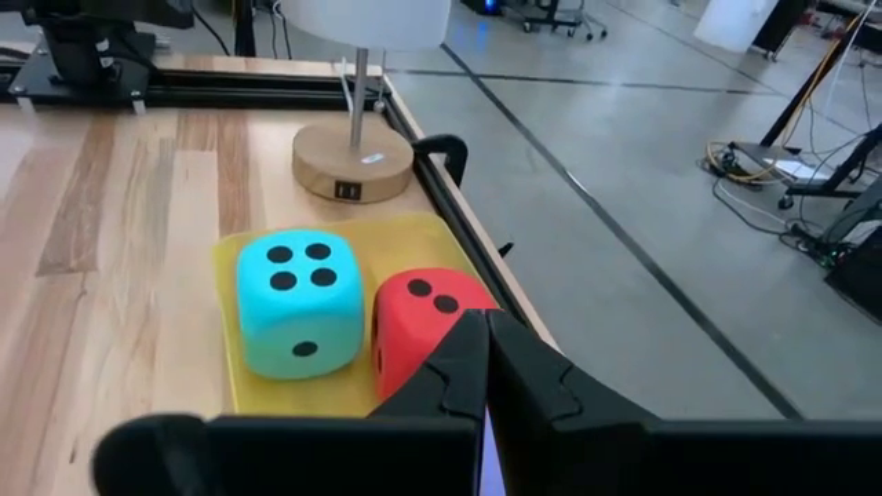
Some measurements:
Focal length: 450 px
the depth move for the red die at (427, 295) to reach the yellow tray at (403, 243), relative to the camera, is farther
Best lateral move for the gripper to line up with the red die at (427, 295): left.
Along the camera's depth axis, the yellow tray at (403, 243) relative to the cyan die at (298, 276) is farther.
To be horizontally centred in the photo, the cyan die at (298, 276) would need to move right.
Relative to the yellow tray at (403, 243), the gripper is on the right.
